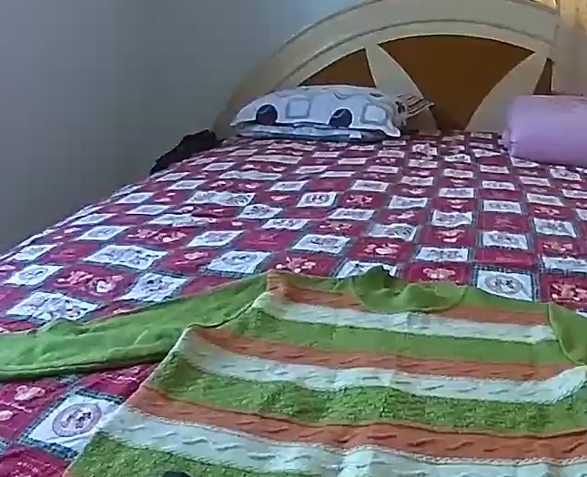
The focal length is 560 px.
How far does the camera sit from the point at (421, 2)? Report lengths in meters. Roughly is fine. Depth: 1.85 m.
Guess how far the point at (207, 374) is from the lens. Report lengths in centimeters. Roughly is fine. I'd estimate 52 cm.
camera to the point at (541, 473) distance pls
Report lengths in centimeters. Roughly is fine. Its depth is about 33 cm.
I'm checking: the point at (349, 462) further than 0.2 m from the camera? Yes
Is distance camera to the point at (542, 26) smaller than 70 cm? No
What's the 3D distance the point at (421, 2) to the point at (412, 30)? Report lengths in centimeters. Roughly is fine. Roughly 11 cm in a straight line.
